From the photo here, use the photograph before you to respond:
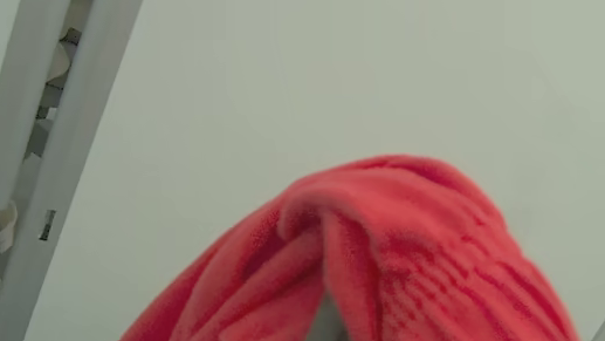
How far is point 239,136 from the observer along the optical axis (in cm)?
63.1

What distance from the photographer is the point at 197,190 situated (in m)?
0.646

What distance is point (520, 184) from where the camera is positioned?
2.540ft

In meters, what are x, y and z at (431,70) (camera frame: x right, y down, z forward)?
(0.149, -0.116, 0.653)

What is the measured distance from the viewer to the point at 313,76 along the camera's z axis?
2.033 ft

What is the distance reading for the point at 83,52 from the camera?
55.8 cm

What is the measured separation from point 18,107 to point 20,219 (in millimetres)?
118

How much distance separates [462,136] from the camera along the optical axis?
70.8 centimetres

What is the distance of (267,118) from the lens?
0.628 meters

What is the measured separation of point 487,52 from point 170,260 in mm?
440

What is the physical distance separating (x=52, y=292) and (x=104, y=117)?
0.208 m

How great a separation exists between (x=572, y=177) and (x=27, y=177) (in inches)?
27.23

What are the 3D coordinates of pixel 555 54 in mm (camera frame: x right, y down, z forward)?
(318, -148, 693)

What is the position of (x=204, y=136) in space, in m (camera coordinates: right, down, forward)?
(-0.100, -0.036, 0.621)

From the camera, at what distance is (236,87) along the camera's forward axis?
604 millimetres

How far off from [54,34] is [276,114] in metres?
0.216

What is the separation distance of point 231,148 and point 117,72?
133 mm

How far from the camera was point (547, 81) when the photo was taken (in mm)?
709
